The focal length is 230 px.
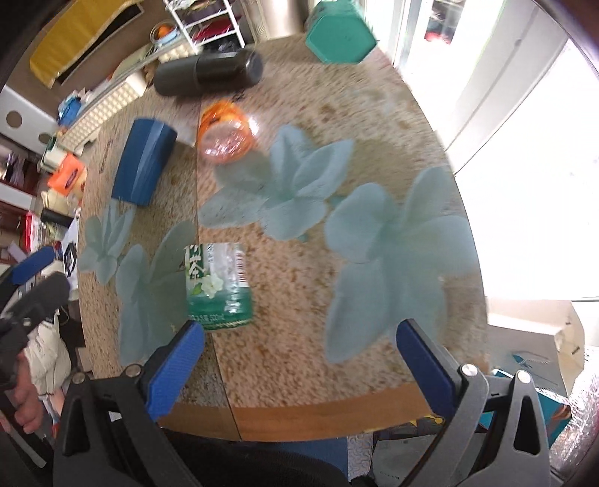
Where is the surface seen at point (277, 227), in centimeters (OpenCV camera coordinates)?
(-2.6, -2.9, 24.6)

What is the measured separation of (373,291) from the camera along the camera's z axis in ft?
0.74

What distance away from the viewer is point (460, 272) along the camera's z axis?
0.708ft

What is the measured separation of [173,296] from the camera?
0.825 feet

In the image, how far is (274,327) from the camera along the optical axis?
0.23 meters

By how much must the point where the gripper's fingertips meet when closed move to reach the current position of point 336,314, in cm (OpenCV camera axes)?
(3.4, 2.4, 9.8)

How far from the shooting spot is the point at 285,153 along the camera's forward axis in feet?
0.84

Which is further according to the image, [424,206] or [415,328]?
[424,206]

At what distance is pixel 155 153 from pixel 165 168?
4.2cm

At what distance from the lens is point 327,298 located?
9.08 inches

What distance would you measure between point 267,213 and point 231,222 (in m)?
0.04

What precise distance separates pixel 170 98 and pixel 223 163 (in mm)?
242

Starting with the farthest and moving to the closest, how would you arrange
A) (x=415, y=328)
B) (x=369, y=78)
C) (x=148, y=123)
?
(x=369, y=78), (x=148, y=123), (x=415, y=328)

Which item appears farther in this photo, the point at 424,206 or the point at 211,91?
the point at 211,91

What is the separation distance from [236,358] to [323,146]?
0.27 m

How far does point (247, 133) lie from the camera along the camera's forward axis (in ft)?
0.74

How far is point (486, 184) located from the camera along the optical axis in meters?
0.50

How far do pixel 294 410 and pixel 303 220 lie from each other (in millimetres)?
215

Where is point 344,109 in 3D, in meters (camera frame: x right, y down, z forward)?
(0.057, -0.193, 0.257)

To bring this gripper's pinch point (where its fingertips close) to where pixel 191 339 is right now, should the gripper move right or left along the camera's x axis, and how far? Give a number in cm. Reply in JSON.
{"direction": "left", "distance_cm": 5.4}

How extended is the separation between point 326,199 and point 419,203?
10.7 centimetres

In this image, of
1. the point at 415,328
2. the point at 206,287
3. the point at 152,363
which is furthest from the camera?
the point at 206,287

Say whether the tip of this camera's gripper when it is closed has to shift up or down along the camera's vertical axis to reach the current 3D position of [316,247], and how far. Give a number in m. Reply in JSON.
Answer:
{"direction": "up", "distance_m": 0.044}

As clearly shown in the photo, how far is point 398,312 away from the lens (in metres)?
0.22

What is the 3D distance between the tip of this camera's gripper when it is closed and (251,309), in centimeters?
9.3

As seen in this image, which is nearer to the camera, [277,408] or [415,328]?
[415,328]

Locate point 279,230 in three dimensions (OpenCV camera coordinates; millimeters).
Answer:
(-24, -26, 245)
